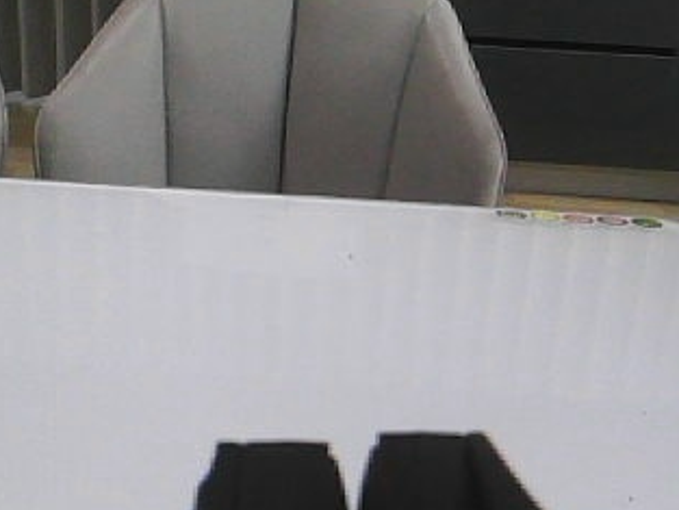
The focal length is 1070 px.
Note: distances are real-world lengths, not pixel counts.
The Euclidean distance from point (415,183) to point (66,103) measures 36.3 cm.
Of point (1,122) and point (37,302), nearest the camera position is point (37,302).
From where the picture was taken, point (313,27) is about 115.3 cm away.
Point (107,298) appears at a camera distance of 67.0 cm.
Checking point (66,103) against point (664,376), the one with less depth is point (664,376).
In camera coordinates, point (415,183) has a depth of 109.2 cm.
